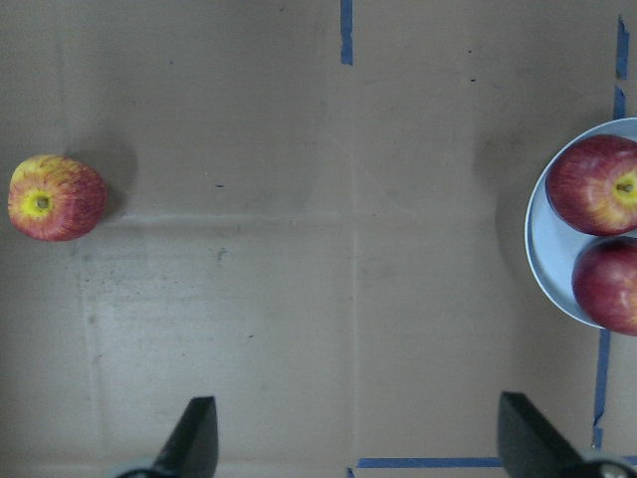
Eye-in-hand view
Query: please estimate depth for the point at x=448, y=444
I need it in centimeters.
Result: 44.5
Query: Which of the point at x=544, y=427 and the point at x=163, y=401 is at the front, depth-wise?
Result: point at x=544, y=427
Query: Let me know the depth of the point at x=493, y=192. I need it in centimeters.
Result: 41.0
